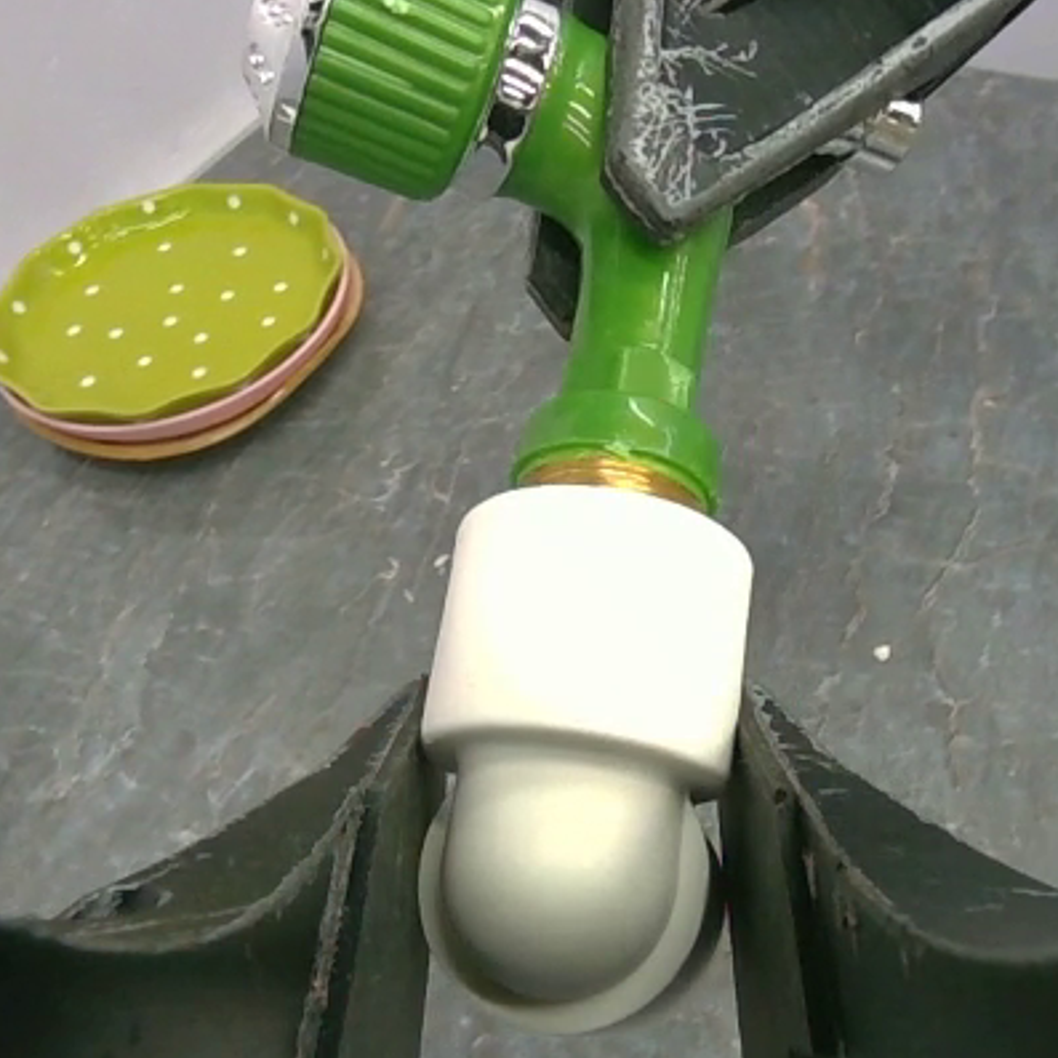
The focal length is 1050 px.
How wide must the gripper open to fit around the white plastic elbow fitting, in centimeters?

3.4 cm.

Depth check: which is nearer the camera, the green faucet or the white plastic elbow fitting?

The white plastic elbow fitting.

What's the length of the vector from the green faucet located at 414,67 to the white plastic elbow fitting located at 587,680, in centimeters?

8.2 cm.

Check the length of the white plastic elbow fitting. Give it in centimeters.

6.1 cm.

